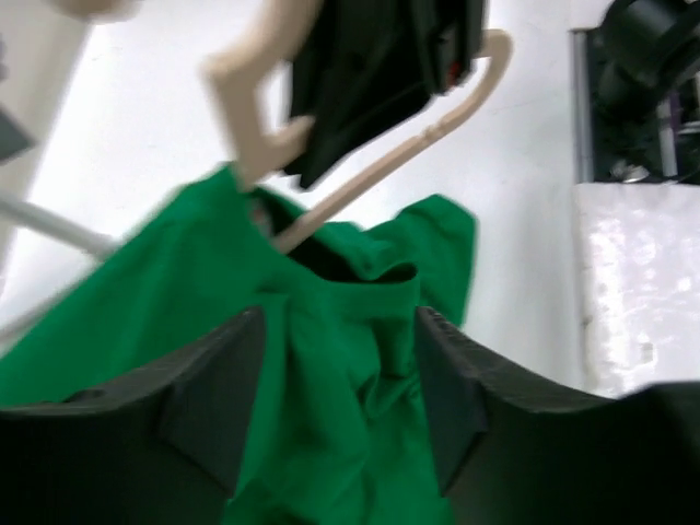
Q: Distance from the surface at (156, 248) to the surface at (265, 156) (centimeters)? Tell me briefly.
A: About 5.8 cm, straight-line.
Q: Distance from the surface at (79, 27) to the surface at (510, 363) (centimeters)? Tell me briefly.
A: About 84.9 cm, straight-line.
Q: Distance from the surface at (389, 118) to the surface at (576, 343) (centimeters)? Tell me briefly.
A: About 31.5 cm, straight-line.
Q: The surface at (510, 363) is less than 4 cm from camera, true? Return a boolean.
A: False
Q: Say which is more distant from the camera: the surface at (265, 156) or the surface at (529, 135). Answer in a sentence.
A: I'd go with the surface at (529, 135).
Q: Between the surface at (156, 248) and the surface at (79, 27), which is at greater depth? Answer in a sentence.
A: The surface at (79, 27) is farther.
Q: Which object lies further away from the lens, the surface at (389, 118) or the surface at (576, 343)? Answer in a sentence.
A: That's the surface at (576, 343).
